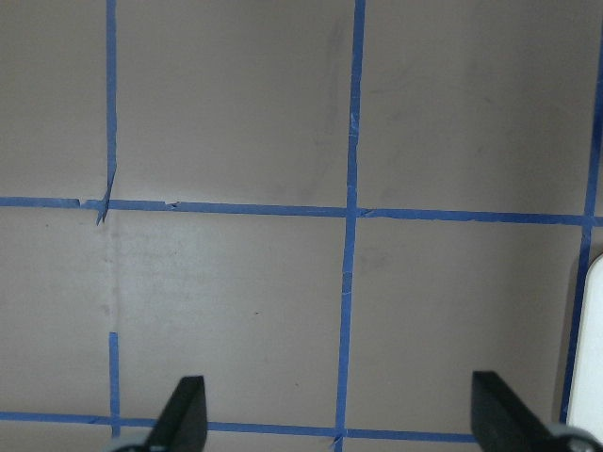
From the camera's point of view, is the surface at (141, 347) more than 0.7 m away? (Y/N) N
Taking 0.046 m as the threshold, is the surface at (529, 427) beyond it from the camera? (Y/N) Y
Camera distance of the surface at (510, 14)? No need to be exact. 0.41 m
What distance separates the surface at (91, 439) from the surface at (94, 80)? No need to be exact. 0.38 m
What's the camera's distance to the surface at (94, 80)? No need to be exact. 0.43 m
